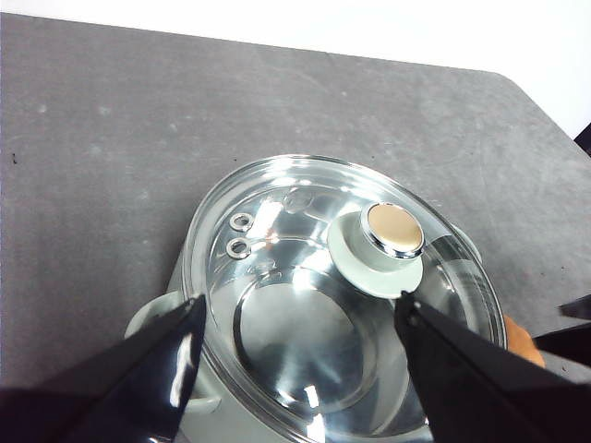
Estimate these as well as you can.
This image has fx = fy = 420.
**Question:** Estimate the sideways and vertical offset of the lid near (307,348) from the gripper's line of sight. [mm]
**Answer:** right: 4 millimetres, down: 172 millimetres

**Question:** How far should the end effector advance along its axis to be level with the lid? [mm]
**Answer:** 206 millimetres

